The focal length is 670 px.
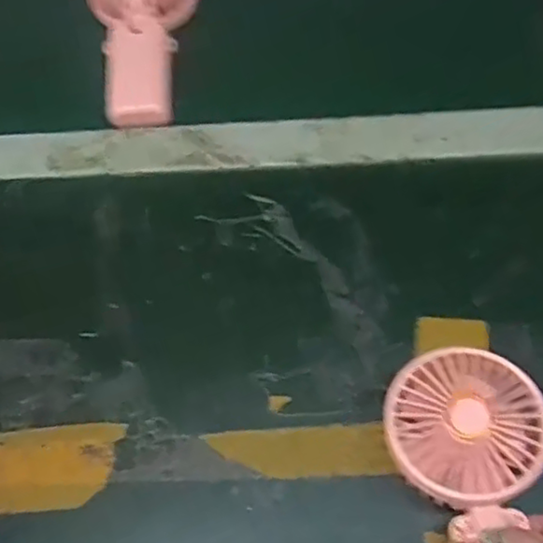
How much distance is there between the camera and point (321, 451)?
39.6 centimetres

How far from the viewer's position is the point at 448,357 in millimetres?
381

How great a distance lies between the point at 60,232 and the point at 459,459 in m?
0.31

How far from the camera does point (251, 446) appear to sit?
0.40 m

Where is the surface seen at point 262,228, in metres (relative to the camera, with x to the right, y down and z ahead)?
(-0.006, -0.030, 0.480)

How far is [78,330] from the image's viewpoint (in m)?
0.45

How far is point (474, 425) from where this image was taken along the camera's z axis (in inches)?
14.10

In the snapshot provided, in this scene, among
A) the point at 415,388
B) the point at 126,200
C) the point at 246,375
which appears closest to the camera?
the point at 415,388

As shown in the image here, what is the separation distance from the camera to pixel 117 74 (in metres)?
0.53

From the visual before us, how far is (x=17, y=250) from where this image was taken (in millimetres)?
479

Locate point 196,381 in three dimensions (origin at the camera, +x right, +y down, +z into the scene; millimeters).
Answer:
(-48, 71, 428)

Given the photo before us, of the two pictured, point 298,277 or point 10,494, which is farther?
point 298,277

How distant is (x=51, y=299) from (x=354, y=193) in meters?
0.22

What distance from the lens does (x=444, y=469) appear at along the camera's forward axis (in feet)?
1.14

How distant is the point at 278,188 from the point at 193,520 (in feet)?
0.78

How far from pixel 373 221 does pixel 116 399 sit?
0.693 feet

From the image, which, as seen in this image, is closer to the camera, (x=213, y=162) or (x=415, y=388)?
(x=415, y=388)

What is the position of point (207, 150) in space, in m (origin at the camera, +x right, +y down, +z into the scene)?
(-0.047, -0.089, 0.507)

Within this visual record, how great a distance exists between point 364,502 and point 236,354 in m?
0.12

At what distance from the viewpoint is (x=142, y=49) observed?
0.54 meters

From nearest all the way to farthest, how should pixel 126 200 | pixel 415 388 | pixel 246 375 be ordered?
pixel 415 388 → pixel 246 375 → pixel 126 200

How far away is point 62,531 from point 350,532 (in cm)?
16.7

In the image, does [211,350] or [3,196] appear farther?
[3,196]
